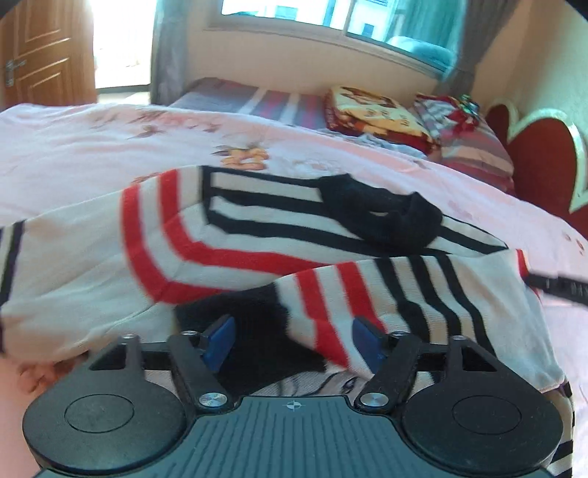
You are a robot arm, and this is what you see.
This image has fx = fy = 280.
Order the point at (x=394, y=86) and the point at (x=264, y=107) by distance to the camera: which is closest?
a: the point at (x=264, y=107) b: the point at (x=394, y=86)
a
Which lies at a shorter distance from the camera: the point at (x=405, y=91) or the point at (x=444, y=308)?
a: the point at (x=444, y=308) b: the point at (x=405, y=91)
a
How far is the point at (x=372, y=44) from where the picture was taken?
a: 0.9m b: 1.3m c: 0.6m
b
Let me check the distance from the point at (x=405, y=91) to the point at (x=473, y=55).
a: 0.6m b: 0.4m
a
